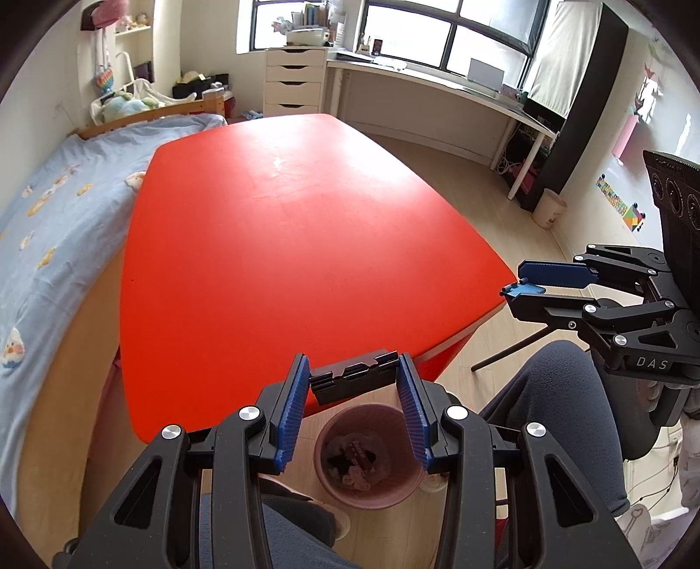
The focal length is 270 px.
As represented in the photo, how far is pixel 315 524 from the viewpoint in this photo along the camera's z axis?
0.693ft

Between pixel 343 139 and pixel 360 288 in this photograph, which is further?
pixel 343 139

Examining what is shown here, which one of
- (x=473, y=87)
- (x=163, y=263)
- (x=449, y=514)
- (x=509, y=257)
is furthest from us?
(x=473, y=87)

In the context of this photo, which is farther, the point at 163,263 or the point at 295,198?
the point at 295,198

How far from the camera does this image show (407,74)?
1.04 meters

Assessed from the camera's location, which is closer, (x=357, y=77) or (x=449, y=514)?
(x=449, y=514)

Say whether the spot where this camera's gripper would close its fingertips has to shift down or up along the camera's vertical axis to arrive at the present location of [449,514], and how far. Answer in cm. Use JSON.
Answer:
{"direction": "down", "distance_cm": 1.6}

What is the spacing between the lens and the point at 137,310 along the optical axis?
0.777 ft

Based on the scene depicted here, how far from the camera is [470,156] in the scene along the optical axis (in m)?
1.85

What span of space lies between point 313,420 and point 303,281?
0.48 meters

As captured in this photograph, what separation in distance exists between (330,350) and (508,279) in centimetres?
27.6

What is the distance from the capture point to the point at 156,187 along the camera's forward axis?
0.38m

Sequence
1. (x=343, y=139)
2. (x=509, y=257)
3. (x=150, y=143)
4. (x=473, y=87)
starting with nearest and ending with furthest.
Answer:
(x=343, y=139) → (x=150, y=143) → (x=509, y=257) → (x=473, y=87)

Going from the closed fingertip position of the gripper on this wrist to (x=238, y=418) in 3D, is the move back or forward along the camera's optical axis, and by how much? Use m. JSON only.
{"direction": "back", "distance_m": 0.057}

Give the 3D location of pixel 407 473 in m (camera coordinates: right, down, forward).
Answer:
(0.110, 0.359, 0.453)

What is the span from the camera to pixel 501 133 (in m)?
1.62

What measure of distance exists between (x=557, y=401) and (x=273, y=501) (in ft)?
1.07

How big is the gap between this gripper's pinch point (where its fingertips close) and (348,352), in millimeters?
122

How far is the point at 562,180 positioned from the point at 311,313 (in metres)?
1.93

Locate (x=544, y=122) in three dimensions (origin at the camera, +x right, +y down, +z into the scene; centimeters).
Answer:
(147.4, -133.9, 134.1)

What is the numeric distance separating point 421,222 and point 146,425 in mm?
433

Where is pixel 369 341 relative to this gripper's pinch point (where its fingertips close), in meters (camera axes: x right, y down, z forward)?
(0.016, 0.009, 0.131)

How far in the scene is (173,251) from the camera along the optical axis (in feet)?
0.96

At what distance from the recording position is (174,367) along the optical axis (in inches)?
8.33

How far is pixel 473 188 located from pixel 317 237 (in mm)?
1619

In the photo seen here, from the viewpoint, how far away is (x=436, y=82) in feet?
3.43

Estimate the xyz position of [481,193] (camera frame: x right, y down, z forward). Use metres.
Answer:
(0.841, -0.679, 1.536)
